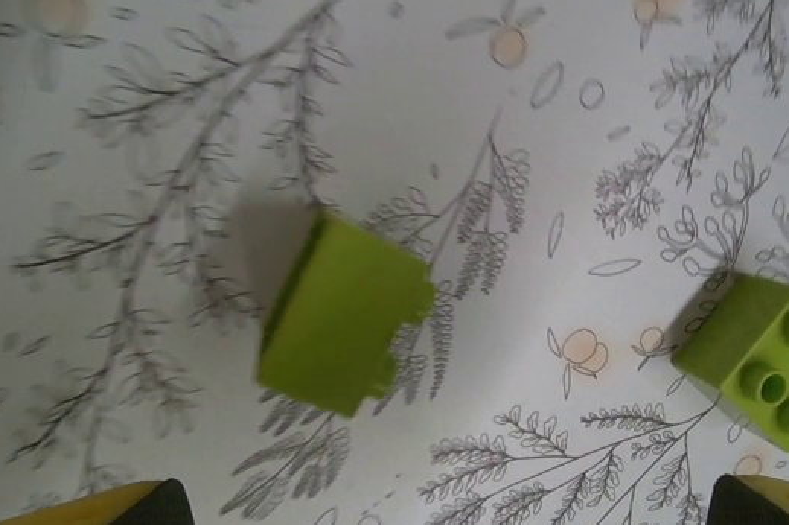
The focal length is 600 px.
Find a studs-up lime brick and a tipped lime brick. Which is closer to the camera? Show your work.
Studs-up lime brick: pixel (776, 358), depth ≈ 14.1 cm
Tipped lime brick: pixel (344, 312), depth ≈ 10.2 cm
Comparison: 10.2 < 14.1
Closer to the camera: tipped lime brick
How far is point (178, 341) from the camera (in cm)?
12.7
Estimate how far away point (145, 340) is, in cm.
12.6
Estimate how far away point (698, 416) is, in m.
0.164
